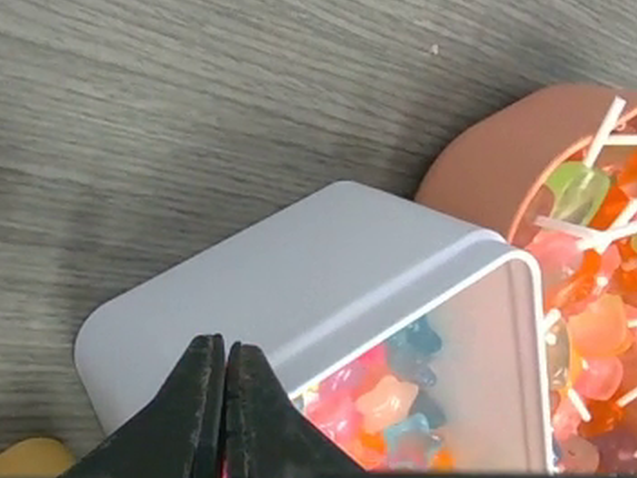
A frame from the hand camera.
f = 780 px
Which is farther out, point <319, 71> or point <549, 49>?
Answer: point <549, 49>
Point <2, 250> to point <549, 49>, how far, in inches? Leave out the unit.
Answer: 7.3
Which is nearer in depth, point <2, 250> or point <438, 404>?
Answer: point <2, 250>
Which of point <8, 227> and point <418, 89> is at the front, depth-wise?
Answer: point <8, 227>
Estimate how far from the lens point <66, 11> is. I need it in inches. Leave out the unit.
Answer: 6.5
